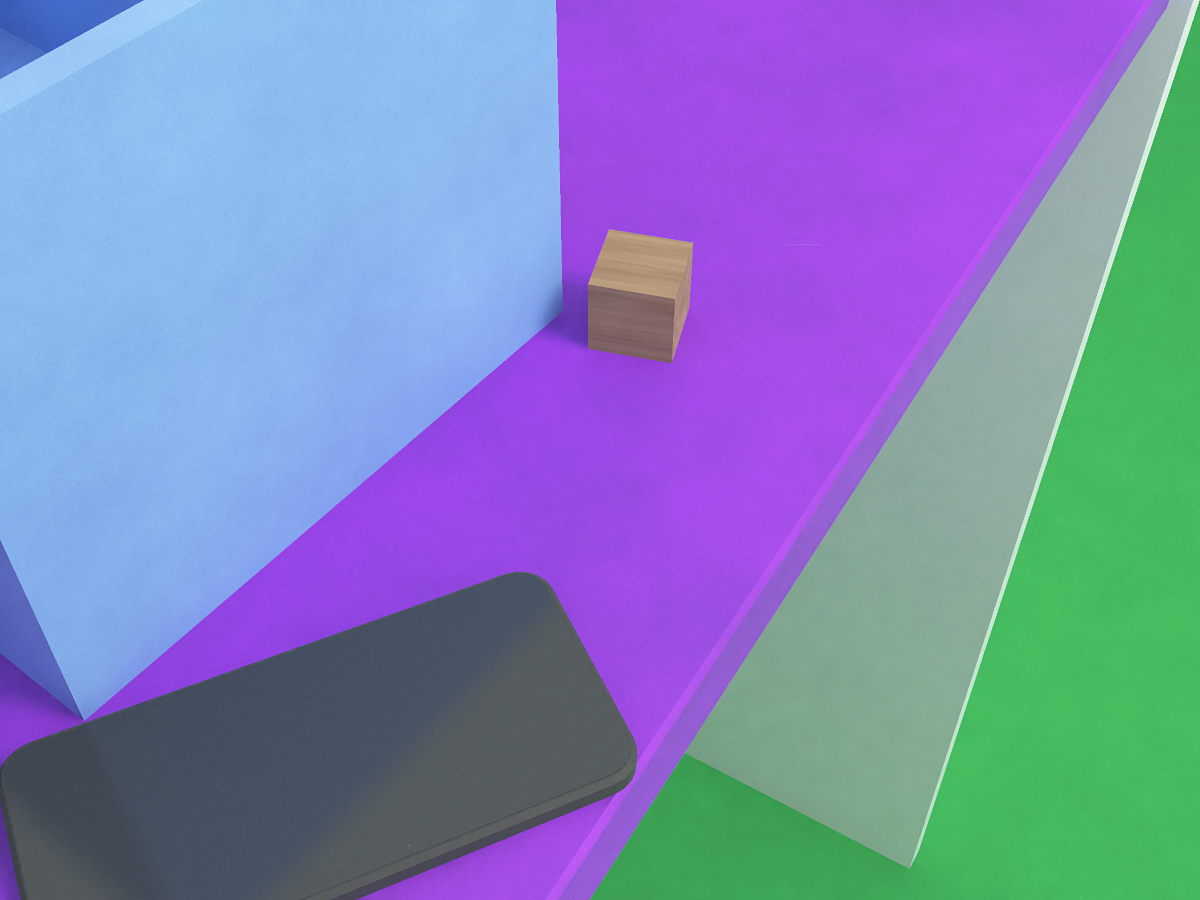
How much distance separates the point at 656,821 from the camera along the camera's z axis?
130.7 cm

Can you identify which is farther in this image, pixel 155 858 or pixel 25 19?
pixel 25 19

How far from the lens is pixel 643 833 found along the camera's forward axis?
130.0 cm

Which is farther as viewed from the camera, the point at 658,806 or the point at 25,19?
the point at 658,806

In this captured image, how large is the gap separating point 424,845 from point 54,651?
0.103m

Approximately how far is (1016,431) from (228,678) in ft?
2.002

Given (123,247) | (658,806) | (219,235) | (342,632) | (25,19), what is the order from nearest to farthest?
(123,247), (219,235), (342,632), (25,19), (658,806)

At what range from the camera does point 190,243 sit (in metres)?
0.343

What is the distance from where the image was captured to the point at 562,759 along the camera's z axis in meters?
0.377

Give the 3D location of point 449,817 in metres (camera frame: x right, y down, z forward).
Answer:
(-0.036, 0.089, 0.366)

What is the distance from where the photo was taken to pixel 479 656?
15.65 inches

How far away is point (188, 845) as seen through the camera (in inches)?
14.20

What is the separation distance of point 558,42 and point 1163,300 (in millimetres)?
1337

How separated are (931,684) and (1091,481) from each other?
566mm

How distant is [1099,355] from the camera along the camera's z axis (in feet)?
5.577

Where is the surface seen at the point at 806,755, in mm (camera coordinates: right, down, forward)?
(171, 253, 1248)

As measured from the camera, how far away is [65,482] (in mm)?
347
